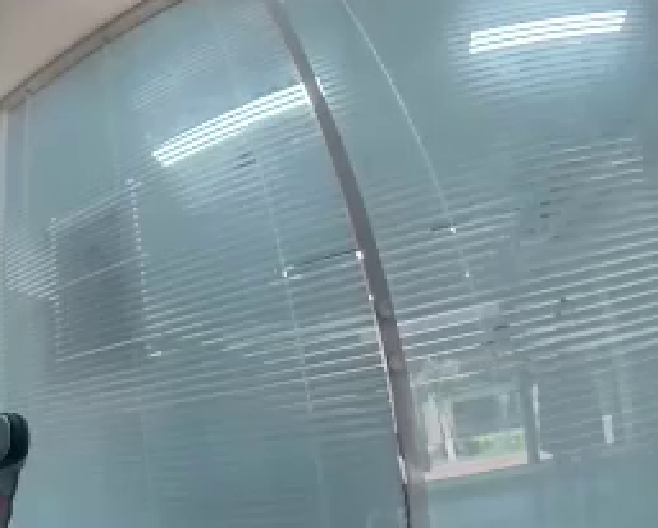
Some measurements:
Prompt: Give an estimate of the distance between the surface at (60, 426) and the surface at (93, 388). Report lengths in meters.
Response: 0.163 meters.

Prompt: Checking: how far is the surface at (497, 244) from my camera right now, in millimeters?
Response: 852 millimeters.

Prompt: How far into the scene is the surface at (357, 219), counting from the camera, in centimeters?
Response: 90.4 centimeters.

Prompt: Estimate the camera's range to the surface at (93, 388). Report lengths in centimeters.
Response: 82.5 centimeters.

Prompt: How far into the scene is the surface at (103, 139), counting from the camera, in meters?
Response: 1.114 meters.

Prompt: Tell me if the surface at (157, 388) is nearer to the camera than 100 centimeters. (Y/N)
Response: Y.

